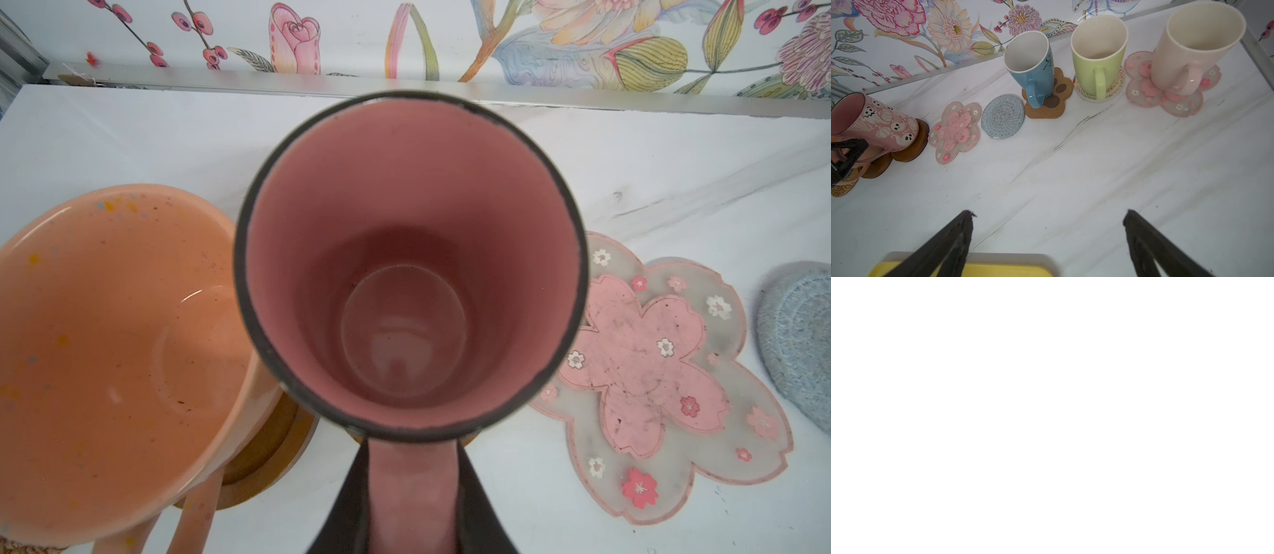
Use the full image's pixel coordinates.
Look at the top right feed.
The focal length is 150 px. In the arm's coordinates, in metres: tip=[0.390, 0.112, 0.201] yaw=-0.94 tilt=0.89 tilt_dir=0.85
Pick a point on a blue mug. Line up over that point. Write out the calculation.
Blue mug: at (1032, 69)
Spot straight below the gripper: (1074, 206)
Offset right in the image ~ -0.039 m
Offset up in the image ~ 0.187 m
Image right, in the arm's axes = (cos(yaw), sin(yaw)) = (cos(-0.94), sin(-0.94)) = (0.590, -0.808)
Image up, in the arm's axes = (-sin(yaw), cos(yaw)) = (0.808, 0.590)
Move = offset right * image right + offset up * image up = -0.039 * (0.590, -0.808) + 0.187 * (0.808, 0.590) = (0.128, 0.142) m
Target = tip + move = (0.390, 0.112) + (0.128, 0.142) = (0.518, 0.254) m
Distance to move = sqrt(0.128**2 + 0.142**2) = 0.191 m
Lined up to begin with (within 0.02 m)? 0.191 >= 0.02, so no
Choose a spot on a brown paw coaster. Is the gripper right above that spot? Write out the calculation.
Brown paw coaster: at (1059, 101)
Spot straight below the gripper: (1074, 206)
Offset right in the image ~ -0.016 m
Offset up in the image ~ 0.192 m
Image right, in the arm's axes = (cos(yaw), sin(yaw)) = (cos(-0.94), sin(-0.94)) = (0.590, -0.808)
Image up, in the arm's axes = (-sin(yaw), cos(yaw)) = (0.808, 0.590)
Move = offset right * image right + offset up * image up = -0.016 * (0.590, -0.808) + 0.192 * (0.808, 0.590) = (0.146, 0.126) m
Target = tip + move = (0.390, 0.112) + (0.146, 0.126) = (0.536, 0.238) m
Distance to move = sqrt(0.146**2 + 0.126**2) = 0.193 m
Lined up (within 0.02 m)? 0.193 >= 0.02, so no
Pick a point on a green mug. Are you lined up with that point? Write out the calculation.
Green mug: at (1097, 60)
Spot straight below the gripper: (1074, 206)
Offset right in the image ~ 0.057 m
Offset up in the image ~ 0.179 m
Image right, in the arm's axes = (cos(yaw), sin(yaw)) = (cos(-0.94), sin(-0.94)) = (0.590, -0.808)
Image up, in the arm's axes = (-sin(yaw), cos(yaw)) = (0.808, 0.590)
Move = offset right * image right + offset up * image up = 0.057 * (0.590, -0.808) + 0.179 * (0.808, 0.590) = (0.178, 0.060) m
Target = tip + move = (0.390, 0.112) + (0.178, 0.060) = (0.568, 0.172) m
Distance to move = sqrt(0.178**2 + 0.060**2) = 0.188 m
Lined up (within 0.02 m)? 0.188 >= 0.02, so no
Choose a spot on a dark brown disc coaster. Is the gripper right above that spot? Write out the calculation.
Dark brown disc coaster: at (920, 139)
Spot straight below the gripper: (1074, 206)
Offset right in the image ~ -0.369 m
Offset up in the image ~ 0.143 m
Image right, in the arm's axes = (cos(yaw), sin(yaw)) = (cos(-0.94), sin(-0.94)) = (0.590, -0.808)
Image up, in the arm's axes = (-sin(yaw), cos(yaw)) = (0.808, 0.590)
Move = offset right * image right + offset up * image up = -0.369 * (0.590, -0.808) + 0.143 * (0.808, 0.590) = (-0.102, 0.383) m
Target = tip + move = (0.390, 0.112) + (-0.102, 0.383) = (0.288, 0.495) m
Distance to move = sqrt((-0.102)**2 + 0.383**2) = 0.396 m
Lined up (within 0.02 m)? 0.396 >= 0.02, so no
